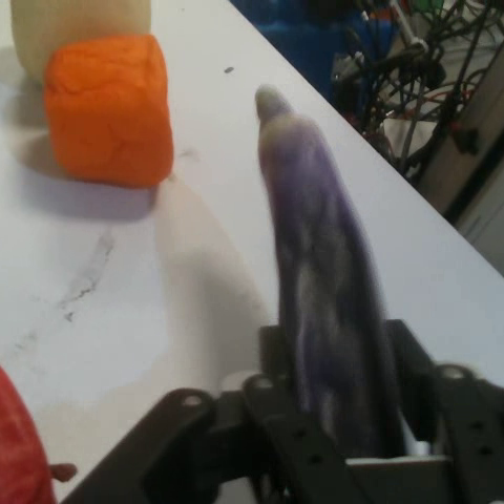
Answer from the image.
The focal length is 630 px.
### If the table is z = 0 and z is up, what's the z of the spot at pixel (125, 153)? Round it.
It's 0.03 m up.

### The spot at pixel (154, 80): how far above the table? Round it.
It's 0.06 m up.

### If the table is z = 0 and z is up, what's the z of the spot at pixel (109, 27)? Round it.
Its height is 0.05 m.

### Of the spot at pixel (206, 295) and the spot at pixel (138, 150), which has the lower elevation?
The spot at pixel (206, 295) is lower.

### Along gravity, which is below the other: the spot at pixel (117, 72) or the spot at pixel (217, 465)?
The spot at pixel (117, 72) is lower.

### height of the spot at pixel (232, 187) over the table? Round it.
It's 0.00 m up.

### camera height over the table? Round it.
It's 0.20 m up.

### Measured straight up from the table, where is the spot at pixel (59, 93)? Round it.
It's 0.05 m up.

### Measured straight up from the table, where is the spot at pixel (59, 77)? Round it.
Its height is 0.05 m.

